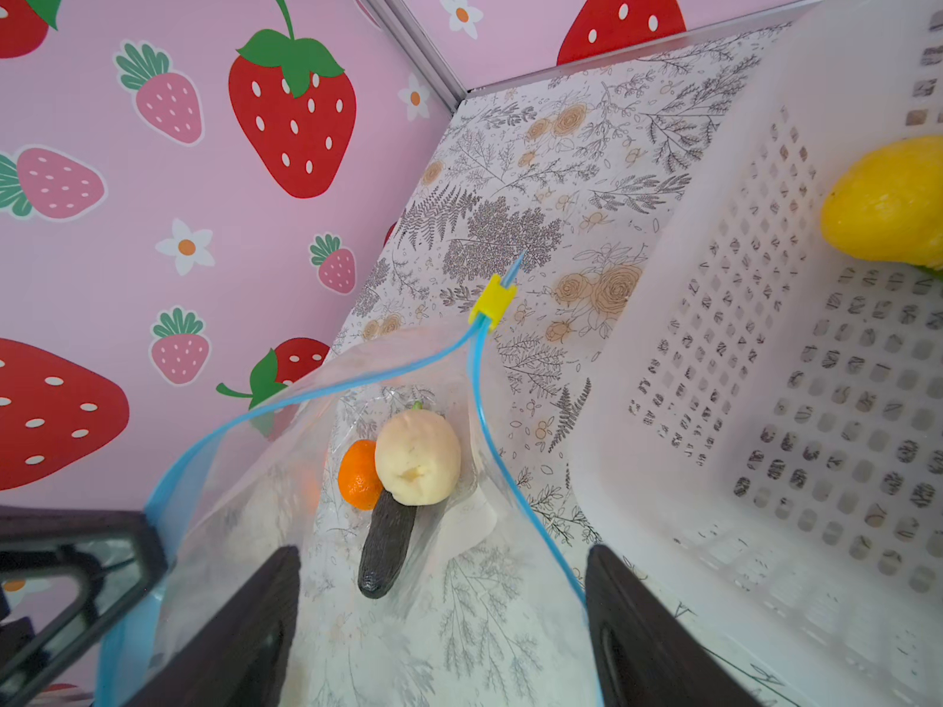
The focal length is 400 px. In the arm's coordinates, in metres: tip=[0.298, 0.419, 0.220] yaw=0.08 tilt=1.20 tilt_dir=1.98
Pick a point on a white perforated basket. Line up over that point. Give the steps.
White perforated basket: at (796, 433)
Going straight down, the gripper lands at: (666, 608)
Error right in the image: about 0.090 m
Error up in the image: about 0.072 m
Image right, in the arm's axes = (cos(yaw), sin(yaw)) = (cos(0.08), sin(0.08)) = (0.997, 0.080)
Image up, in the arm's axes = (-sin(yaw), cos(yaw)) = (-0.080, 0.997)
Move = error right * image right + error up * image up = 0.090 * (0.997, 0.080) + 0.072 * (-0.080, 0.997) = (0.084, 0.079) m
New position = tip + move = (0.298, 0.419) + (0.084, 0.079) = (0.382, 0.498) m
Distance to move = sqrt(0.084^2 + 0.079^2) = 0.115 m
Lined up before moving (within 0.02 m)? 0.115 >= 0.02, so no
